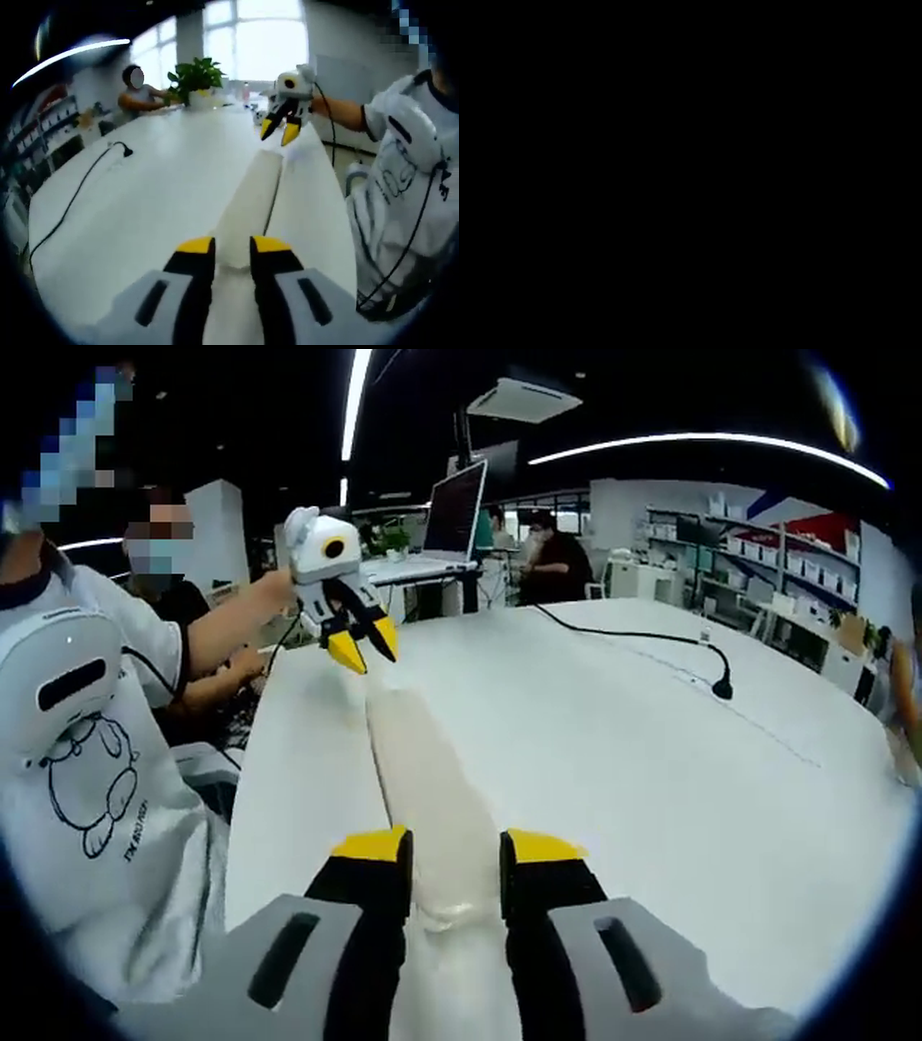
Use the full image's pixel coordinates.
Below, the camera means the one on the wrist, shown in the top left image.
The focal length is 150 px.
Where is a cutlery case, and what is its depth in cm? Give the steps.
Location: (252, 194)
Endpoints: (230, 201), (268, 216)
Span in the image = √((268 - 230)² + (216 - 201)²) = 41 px
True span ≈ 5.8 cm
Depth = focal length × true span / span in the image = 150 × 5.8 / 41 = 21.2 cm
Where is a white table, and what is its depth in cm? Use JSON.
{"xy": [158, 187], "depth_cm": 27.7}
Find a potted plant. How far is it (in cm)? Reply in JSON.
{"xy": [194, 75], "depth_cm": 79.7}
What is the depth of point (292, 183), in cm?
27.4
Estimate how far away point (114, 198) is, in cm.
24.6
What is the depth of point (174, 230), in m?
0.195
